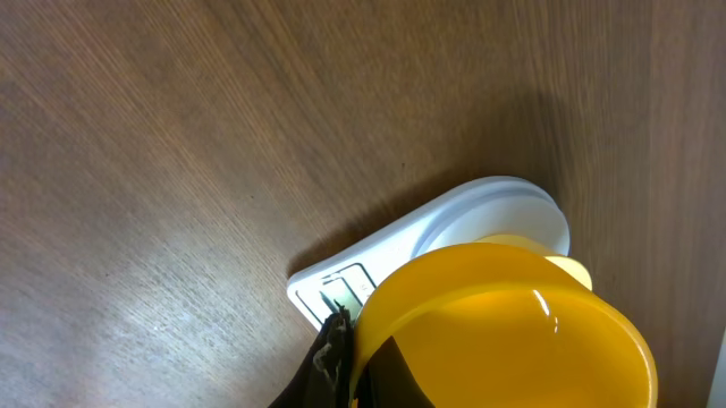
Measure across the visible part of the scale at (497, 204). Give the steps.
Real size ≈ 21.2 cm
Edges: (289, 287), (557, 206)
Size in pixels = sqrt((557 - 289)^2 + (287 - 206)^2) = 280 px
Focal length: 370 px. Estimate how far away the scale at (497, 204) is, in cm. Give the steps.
Distance from the camera = focal length * real size / size in pixels = 370 * 21.2 / 280 = 28.0 cm
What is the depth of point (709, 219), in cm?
41.1
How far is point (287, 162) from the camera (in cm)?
24.4
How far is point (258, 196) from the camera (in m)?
0.249
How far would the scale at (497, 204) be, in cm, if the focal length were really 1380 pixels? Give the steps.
Distance from the camera = focal length * real size / size in pixels = 1380 * 21.2 / 280 = 104.5 cm
